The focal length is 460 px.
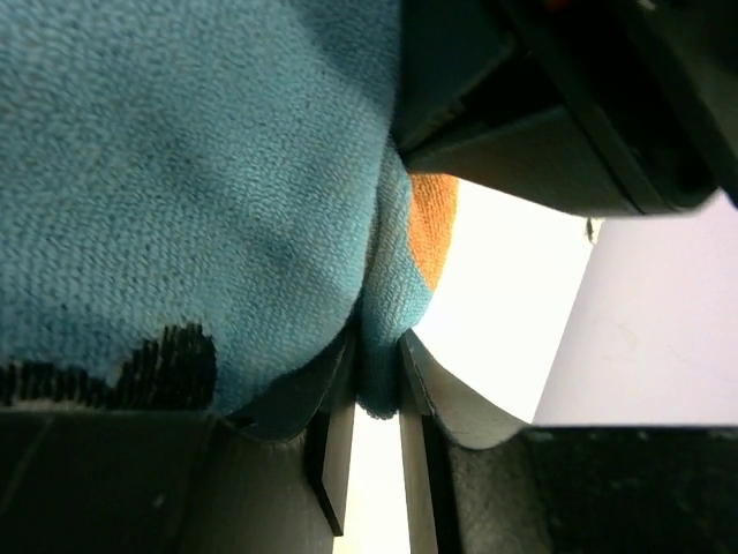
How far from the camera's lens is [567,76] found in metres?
0.051

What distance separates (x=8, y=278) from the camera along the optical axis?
65 mm

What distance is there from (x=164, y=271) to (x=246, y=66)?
0.133 feet

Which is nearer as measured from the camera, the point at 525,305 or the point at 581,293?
the point at 525,305

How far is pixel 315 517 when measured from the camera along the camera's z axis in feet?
0.214

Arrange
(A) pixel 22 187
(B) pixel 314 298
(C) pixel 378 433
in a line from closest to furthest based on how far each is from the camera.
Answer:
(A) pixel 22 187
(B) pixel 314 298
(C) pixel 378 433

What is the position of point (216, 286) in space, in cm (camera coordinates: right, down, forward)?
(-3.4, 0.1, 9.6)

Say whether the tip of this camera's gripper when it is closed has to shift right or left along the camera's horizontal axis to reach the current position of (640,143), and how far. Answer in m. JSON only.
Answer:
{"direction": "right", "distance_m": 0.032}

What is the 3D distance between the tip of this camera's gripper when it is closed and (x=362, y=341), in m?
0.019

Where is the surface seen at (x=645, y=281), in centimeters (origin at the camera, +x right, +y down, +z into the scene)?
(38.0, -0.5, 64.0)

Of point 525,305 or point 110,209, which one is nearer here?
point 110,209

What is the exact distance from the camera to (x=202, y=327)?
95 millimetres

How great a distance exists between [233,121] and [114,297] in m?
0.039

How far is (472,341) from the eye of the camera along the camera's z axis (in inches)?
11.52

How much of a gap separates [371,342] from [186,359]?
2.08 inches

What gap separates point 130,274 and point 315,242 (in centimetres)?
4.2

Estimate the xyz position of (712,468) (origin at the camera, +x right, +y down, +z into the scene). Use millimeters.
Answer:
(23, 13, 32)

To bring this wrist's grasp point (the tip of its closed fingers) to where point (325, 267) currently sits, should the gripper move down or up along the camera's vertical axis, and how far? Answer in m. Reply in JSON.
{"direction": "up", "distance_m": 0.022}

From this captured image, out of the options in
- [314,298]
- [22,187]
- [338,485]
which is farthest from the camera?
[314,298]

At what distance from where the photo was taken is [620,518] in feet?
0.097

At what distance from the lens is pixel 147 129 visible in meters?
0.074

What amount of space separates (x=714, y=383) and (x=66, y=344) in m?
0.683

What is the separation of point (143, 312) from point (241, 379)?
35 millimetres

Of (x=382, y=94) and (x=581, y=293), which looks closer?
(x=382, y=94)

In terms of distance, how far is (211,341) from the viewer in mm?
99

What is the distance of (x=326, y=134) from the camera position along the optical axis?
0.102 m

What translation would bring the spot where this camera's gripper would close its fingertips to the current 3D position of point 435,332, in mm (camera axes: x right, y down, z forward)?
(31, 8, 88)
